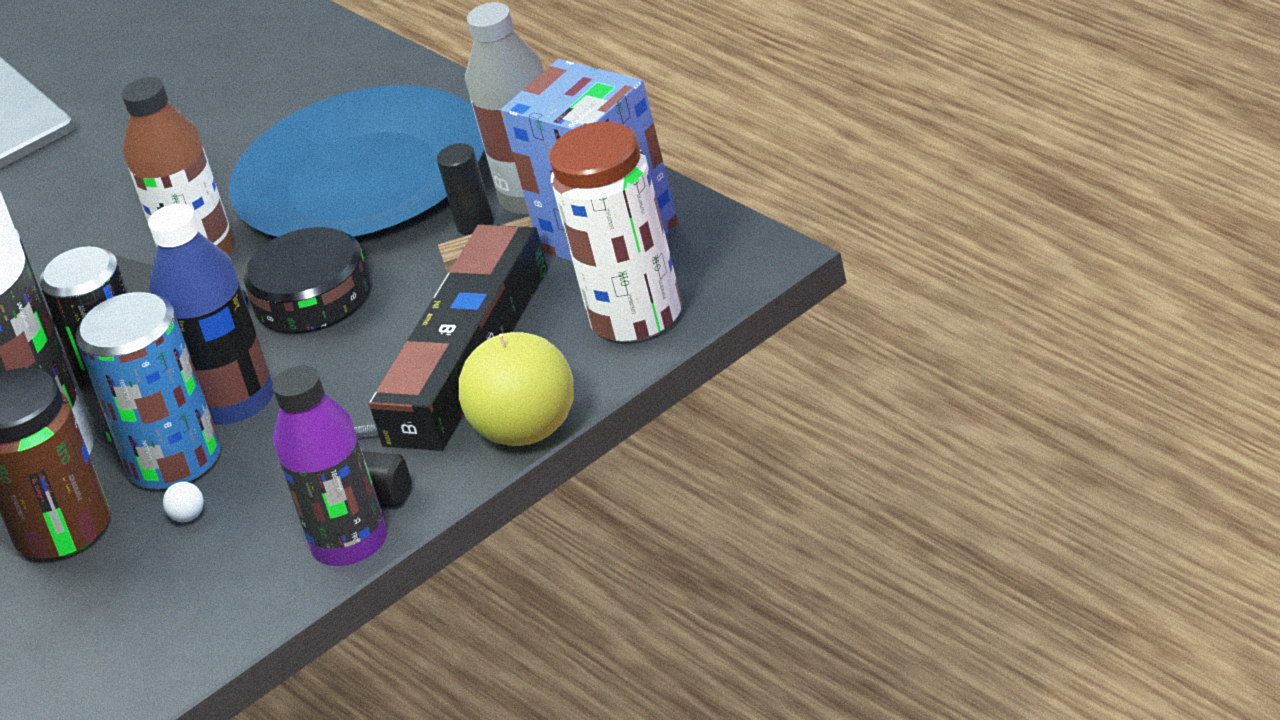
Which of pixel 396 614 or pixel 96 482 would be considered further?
pixel 396 614

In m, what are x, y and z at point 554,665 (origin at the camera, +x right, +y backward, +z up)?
(-0.075, -3.234, -0.270)

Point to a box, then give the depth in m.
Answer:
(454, 333), 2.449 m

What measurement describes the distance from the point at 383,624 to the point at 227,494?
3.002ft

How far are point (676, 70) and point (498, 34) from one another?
143.2 centimetres

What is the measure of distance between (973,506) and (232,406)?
99.7 cm

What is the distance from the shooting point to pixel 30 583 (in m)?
2.393

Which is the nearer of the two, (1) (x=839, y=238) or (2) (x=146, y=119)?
(2) (x=146, y=119)

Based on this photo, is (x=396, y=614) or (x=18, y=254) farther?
(x=396, y=614)

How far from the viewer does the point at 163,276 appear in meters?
2.426

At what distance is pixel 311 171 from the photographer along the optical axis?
8.882 ft

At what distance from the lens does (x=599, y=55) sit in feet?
13.173

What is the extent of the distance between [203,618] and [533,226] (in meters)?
0.400

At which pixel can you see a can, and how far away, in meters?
(307, 280), 2.540 meters

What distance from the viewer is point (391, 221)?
2.611 metres

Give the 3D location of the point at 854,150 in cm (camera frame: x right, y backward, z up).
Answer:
(22.1, -376.9, 21.6)

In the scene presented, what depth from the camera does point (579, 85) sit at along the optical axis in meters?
2.502

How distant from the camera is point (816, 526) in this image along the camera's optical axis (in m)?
3.310

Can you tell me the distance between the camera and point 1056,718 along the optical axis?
10.011 feet
